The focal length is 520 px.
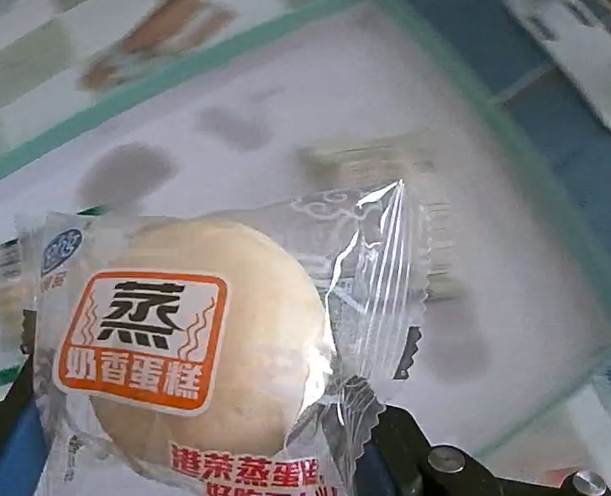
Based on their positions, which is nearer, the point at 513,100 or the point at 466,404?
the point at 466,404

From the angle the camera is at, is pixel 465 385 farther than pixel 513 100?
No

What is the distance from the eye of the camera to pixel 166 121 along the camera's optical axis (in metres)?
0.272

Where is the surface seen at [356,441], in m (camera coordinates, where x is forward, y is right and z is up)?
(0.090, 0.011, -0.035)

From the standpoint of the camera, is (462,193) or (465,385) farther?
(462,193)

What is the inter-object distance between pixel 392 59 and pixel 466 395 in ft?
0.599

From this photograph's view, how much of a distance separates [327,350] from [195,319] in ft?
0.083

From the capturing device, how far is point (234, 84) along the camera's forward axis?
27.8 cm

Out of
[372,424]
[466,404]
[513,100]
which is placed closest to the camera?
[372,424]

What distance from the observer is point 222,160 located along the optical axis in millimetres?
262

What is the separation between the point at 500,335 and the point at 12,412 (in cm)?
20.5

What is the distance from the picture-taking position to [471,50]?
0.284 m

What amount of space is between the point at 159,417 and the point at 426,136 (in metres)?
0.218

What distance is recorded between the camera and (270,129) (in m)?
0.268

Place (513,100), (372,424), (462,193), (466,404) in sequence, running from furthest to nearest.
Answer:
1. (513,100)
2. (462,193)
3. (466,404)
4. (372,424)

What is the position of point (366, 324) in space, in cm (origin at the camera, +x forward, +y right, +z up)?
(10.6, 1.3, -1.6)

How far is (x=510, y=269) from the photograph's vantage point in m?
0.236

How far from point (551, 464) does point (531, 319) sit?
6.9cm

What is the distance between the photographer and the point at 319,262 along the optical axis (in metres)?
0.105

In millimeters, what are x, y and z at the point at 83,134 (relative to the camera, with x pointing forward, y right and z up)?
(254, -118, 62)

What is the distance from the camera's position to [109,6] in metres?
0.310

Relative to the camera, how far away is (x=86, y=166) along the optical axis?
0.867ft
